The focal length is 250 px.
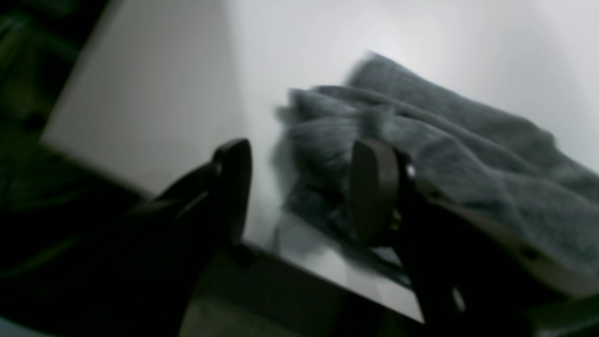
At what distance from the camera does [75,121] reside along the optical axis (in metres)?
0.185

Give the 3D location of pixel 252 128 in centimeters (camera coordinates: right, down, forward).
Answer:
(-3.7, -3.0, 18.3)

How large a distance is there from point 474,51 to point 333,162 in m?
0.131

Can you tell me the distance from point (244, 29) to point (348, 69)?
7.9cm

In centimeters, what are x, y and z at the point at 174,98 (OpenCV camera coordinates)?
(-9.4, -5.2, 18.3)

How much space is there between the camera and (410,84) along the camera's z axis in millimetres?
174

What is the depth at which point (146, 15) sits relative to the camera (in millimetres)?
178

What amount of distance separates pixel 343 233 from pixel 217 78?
14.2 centimetres

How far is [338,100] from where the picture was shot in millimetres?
172

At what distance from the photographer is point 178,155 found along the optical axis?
0.185 m

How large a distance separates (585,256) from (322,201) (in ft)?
0.603

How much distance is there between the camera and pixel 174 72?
0.181 meters

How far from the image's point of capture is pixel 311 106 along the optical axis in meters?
0.173

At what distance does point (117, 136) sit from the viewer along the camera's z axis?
185 mm

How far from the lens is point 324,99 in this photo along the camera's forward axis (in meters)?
0.172

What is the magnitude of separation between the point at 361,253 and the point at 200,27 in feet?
0.650

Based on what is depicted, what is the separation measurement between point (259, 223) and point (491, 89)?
191mm

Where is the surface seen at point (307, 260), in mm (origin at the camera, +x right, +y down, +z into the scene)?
(2, 67, 189)
